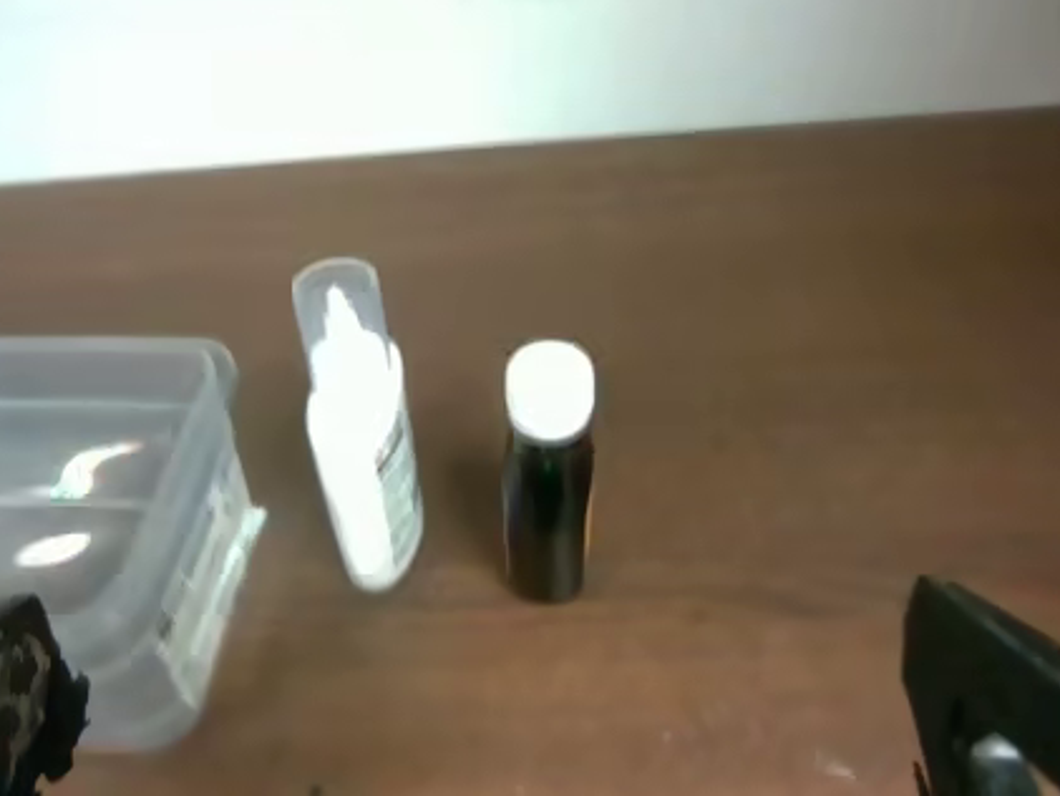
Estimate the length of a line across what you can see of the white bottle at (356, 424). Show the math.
Actual size ≈ 3.7 cm
Endpoints: (308, 431), (408, 417)
Size in pixels = sqrt((408 - 308)^2 + (431 - 417)^2) = 101 px
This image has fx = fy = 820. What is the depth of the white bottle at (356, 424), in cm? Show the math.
Distance = focal length * actual size / size in pixels = 820 * 3.7 / 101 = 30.0 cm
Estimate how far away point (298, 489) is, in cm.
39.5
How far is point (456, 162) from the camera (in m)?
0.632
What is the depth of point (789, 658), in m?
0.311
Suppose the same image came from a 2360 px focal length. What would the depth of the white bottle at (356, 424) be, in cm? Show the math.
Distance = focal length * actual size / size in pixels = 2360 * 3.7 / 101 = 86.5 cm
